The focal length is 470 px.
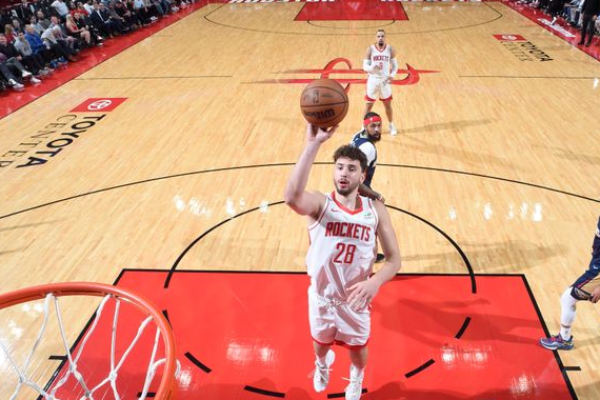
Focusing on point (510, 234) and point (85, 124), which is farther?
point (85, 124)

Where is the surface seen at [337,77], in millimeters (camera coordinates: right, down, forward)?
(960, -3042, 11790)

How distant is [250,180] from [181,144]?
2060 millimetres

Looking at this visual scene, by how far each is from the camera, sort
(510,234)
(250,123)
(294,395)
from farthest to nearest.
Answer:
(250,123) > (510,234) > (294,395)

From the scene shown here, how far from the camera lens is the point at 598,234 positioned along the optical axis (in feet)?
11.8

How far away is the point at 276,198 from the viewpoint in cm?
675

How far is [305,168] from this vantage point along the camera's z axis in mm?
2490

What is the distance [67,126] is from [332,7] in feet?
46.4

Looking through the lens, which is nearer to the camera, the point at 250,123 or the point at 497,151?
the point at 497,151

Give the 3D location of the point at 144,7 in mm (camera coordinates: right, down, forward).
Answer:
(-5913, -7374, 19075)

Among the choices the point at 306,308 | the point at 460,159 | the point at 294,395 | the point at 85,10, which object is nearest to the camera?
the point at 294,395

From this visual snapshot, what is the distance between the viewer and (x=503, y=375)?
3.85m

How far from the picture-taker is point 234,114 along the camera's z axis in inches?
390

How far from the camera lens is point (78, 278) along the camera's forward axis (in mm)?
5441

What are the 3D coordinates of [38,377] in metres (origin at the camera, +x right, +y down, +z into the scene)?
(-2.29, 1.57, 4.25)

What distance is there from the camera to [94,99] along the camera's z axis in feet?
37.0

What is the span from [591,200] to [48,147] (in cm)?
899

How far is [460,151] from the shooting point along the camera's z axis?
7803mm

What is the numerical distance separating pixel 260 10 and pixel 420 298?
18872mm

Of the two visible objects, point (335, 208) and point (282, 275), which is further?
point (282, 275)

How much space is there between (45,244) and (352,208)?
4.77m

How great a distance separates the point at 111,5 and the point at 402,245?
16.5 m

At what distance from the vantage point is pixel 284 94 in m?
10.8
